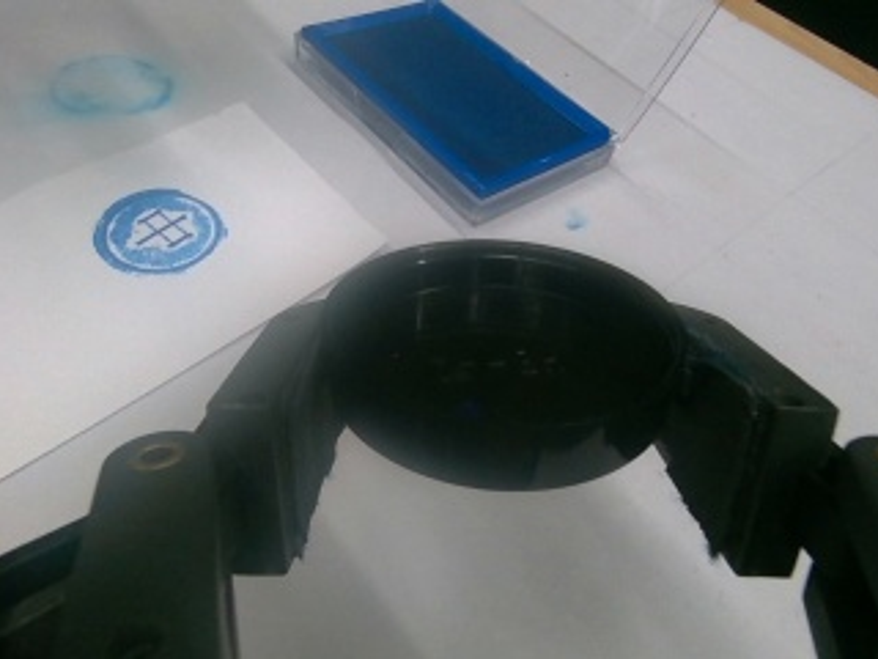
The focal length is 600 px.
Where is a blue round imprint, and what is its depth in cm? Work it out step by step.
Pixel: (160, 232)
Edge pixels: (94, 232), (223, 232)
Apparent size = 223 - 94 = 129 px
True size ≈ 4.4 cm
Distance = focal length * true size / apparent size = 600 * 4.4 / 129 = 20.5 cm
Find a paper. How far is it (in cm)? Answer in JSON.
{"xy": [58, 300], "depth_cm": 19.1}
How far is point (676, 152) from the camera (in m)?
0.30
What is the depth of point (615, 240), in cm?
25.3
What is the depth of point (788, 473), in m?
0.07
